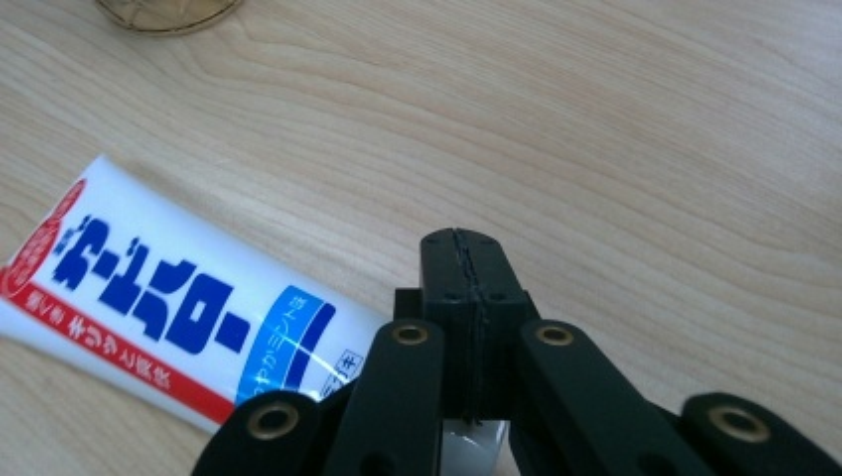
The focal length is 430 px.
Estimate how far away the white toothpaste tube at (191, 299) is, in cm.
11.8
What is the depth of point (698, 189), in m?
0.151
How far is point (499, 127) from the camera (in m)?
0.163
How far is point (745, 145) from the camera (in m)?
0.158
